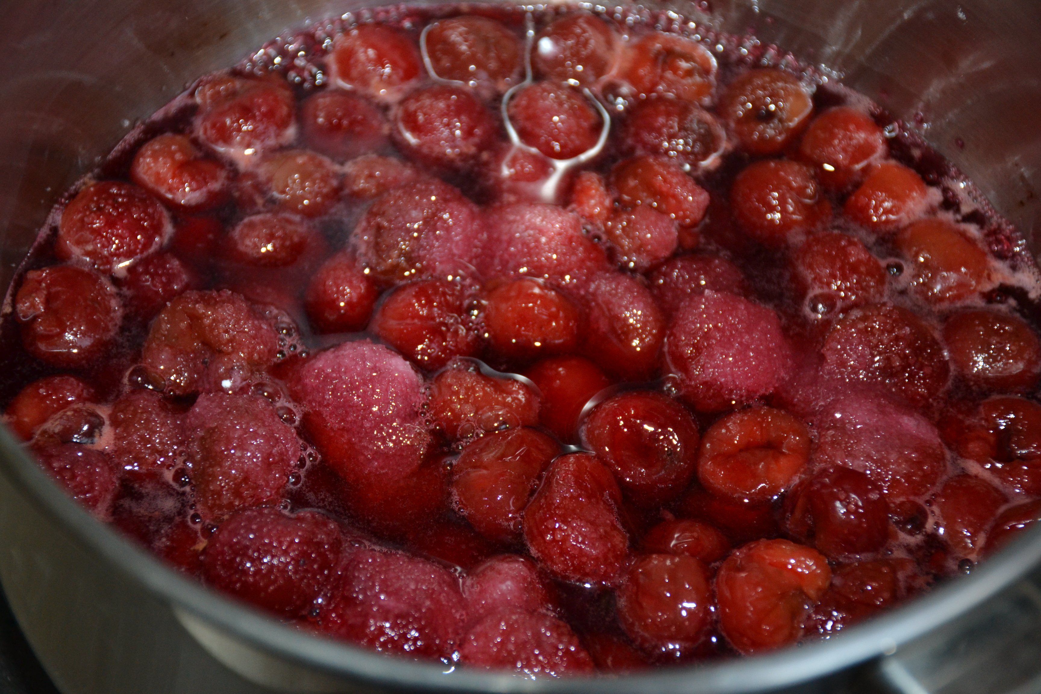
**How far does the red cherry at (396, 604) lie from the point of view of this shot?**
Somewhere near 0.210 m.

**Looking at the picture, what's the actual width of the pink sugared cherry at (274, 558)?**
0.023 m or so.

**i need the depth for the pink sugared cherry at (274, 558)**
That's 0.212 m.

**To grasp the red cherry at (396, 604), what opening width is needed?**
0.022 m or so.

